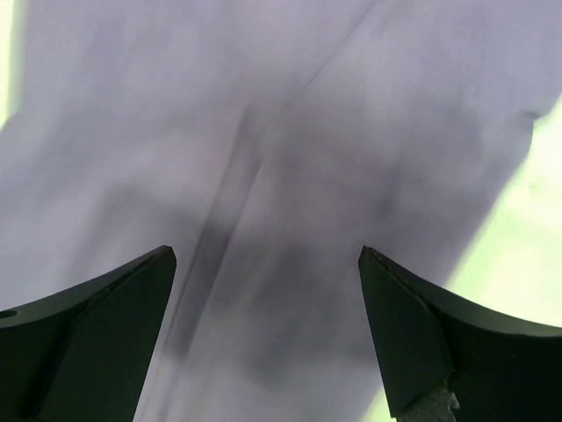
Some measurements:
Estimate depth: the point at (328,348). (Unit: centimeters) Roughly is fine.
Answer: 18 centimeters
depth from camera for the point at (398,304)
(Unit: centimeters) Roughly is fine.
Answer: 10 centimeters
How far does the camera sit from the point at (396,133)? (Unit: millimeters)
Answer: 153 millimeters
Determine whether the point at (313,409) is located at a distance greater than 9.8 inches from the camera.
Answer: Nope
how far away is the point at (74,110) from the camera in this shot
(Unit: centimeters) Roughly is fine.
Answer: 17 centimeters
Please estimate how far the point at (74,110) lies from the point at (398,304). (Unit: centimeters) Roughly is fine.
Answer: 17 centimeters
